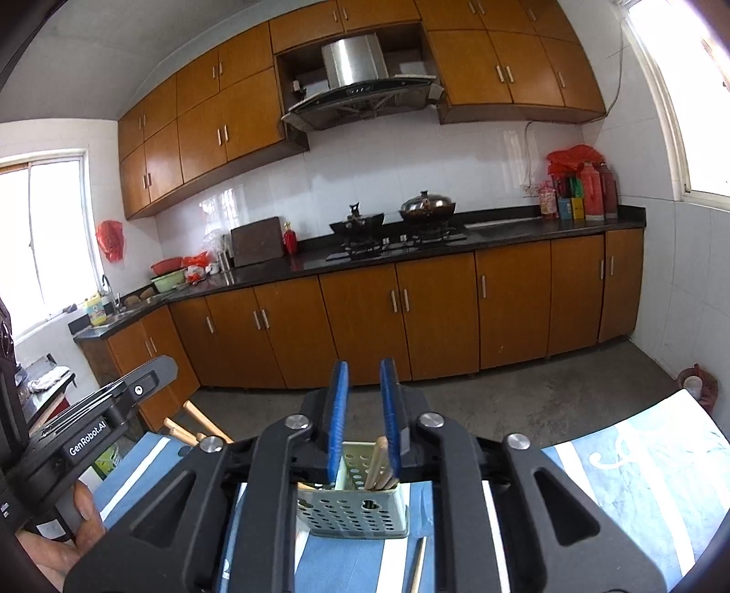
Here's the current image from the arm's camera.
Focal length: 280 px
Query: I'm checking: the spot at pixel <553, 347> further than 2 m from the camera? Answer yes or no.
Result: no
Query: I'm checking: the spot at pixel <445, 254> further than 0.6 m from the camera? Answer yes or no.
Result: yes
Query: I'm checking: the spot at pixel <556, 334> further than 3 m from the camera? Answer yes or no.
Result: no
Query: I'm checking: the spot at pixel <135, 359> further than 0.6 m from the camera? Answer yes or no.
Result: yes
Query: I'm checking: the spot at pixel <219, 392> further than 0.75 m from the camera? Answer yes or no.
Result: yes
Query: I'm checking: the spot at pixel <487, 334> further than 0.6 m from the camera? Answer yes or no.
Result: yes
